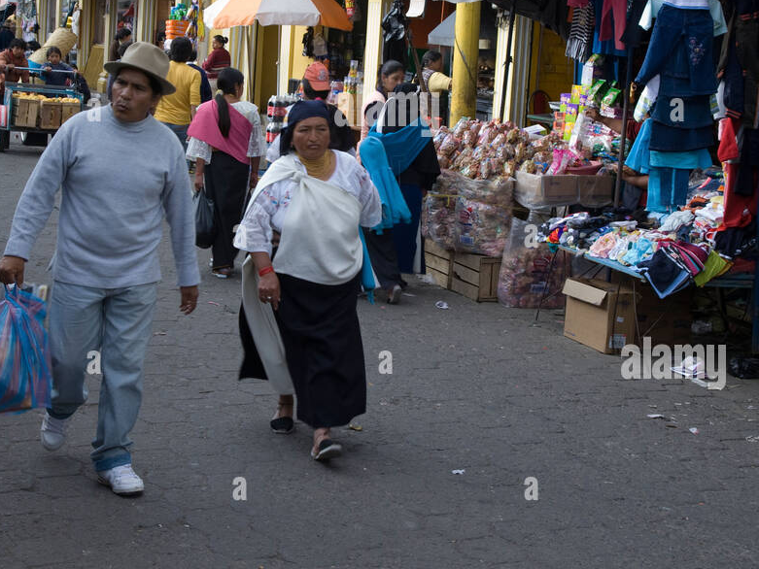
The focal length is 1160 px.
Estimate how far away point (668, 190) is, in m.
8.133
